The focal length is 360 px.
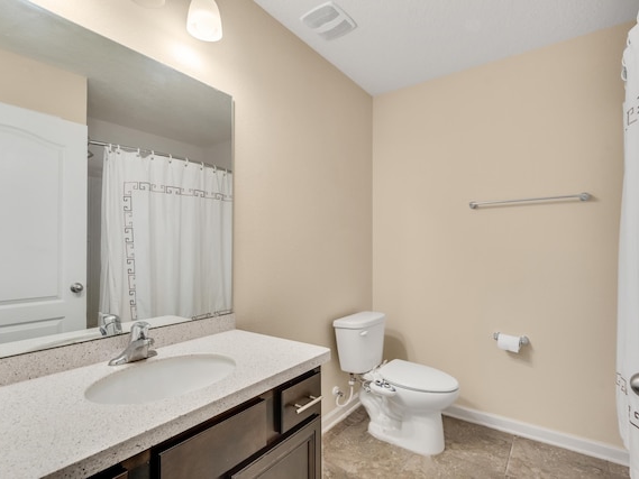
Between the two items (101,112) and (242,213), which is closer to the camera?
(101,112)

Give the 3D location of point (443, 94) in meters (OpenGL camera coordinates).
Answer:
(0.83, 0.97, -2.42)

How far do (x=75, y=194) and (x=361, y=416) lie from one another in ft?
6.73

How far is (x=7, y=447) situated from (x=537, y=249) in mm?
2353

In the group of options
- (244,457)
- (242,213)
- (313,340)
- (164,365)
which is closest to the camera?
(244,457)

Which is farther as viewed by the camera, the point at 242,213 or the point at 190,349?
the point at 242,213

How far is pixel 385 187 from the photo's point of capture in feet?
8.75

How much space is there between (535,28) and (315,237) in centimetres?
164

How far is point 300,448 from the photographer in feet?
3.79

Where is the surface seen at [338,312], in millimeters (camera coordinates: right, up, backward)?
(122, -465, -2315)

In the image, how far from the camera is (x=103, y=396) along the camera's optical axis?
1.08 m

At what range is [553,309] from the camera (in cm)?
204

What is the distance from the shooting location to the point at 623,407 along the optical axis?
52.2 inches

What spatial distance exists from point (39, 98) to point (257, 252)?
3.24 feet

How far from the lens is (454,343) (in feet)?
7.78

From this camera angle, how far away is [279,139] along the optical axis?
1.90 metres

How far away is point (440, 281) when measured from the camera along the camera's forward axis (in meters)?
2.42

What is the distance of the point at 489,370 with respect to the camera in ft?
7.36

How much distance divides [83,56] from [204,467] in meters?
1.30

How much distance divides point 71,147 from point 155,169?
11.8 inches

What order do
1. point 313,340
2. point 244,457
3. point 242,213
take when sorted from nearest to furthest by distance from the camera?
point 244,457
point 242,213
point 313,340

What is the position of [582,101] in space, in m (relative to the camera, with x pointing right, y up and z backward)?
(1.44, 0.76, -1.96)

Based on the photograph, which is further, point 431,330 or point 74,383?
point 431,330
